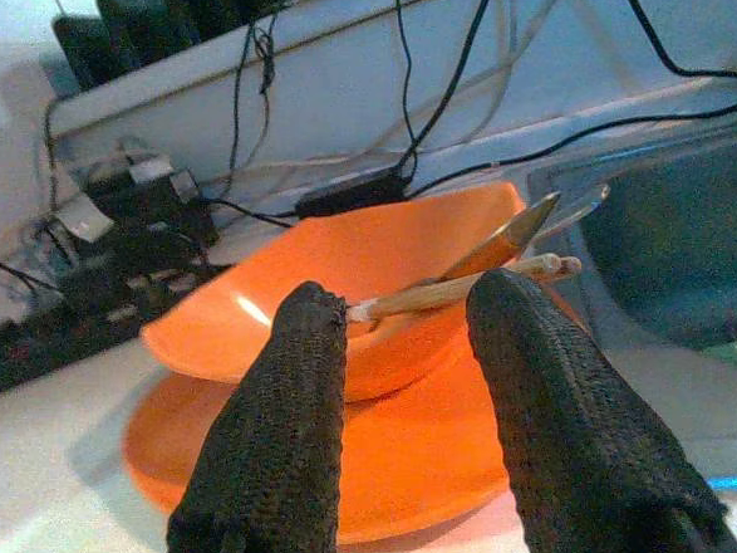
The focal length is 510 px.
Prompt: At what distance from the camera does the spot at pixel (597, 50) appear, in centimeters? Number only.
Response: 50.9

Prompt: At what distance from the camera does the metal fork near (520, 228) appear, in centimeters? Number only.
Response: 19.8

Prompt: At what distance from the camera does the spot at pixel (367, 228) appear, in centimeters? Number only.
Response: 33.9

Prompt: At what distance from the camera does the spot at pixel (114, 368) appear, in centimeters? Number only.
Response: 40.7

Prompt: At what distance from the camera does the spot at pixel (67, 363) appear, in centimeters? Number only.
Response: 44.9

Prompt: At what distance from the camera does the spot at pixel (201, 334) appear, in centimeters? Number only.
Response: 27.5

